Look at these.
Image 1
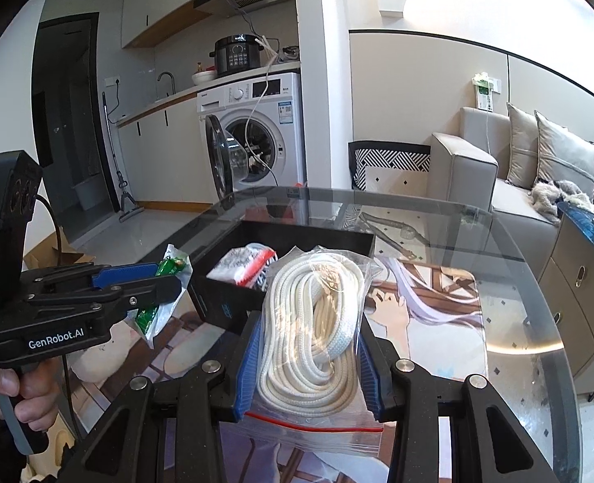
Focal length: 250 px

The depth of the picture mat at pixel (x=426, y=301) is 0.263m.
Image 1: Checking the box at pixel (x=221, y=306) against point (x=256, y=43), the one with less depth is the box at pixel (x=221, y=306).
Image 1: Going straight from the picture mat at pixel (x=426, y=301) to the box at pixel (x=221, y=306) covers 0.229m.
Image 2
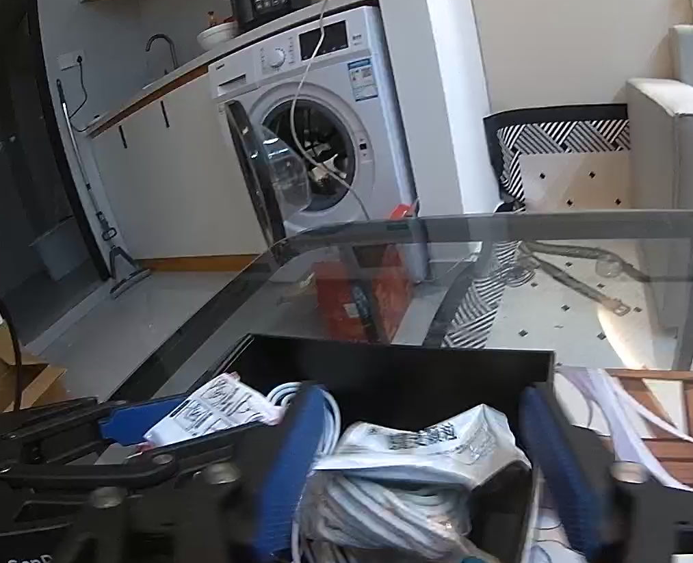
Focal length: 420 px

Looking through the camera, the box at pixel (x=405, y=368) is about 0.200m away.
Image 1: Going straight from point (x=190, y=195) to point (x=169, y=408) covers 1.861m.
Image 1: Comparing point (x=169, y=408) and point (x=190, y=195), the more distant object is point (x=190, y=195).
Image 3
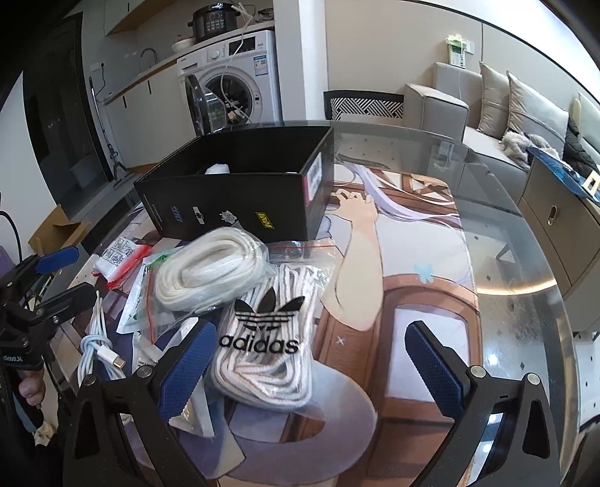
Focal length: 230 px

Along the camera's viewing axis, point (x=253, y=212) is 0.162m out.
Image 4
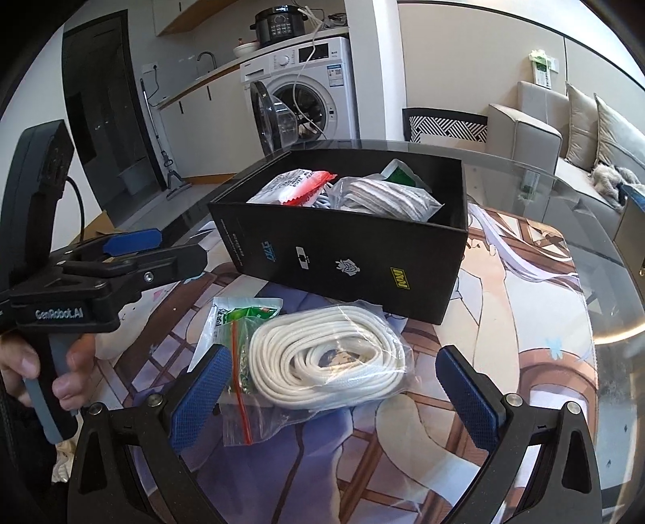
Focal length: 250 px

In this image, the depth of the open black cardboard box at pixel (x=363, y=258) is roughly 0.139m.
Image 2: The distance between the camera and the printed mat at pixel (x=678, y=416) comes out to 0.174m.
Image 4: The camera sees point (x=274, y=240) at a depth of 0.161m.
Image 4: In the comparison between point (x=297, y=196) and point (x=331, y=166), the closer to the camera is point (x=297, y=196).
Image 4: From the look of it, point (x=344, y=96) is 0.869m from the camera.
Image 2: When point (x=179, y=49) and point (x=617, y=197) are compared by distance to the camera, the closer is point (x=617, y=197).
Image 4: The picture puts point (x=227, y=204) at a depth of 0.154m.
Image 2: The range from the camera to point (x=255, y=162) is 0.913m.
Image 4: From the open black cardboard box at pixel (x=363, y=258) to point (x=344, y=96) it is 1.076m.
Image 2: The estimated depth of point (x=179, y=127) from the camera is 1.525m.
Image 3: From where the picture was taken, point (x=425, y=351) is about 0.085m away.
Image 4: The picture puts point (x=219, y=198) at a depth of 0.169m.
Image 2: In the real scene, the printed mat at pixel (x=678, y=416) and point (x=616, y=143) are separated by 1.402m, point to point.
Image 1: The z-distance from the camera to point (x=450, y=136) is 1.131m.
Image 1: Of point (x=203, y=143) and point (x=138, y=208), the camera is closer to point (x=203, y=143).
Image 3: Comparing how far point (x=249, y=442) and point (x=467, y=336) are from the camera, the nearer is point (x=249, y=442).
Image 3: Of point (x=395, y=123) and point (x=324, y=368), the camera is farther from point (x=395, y=123).
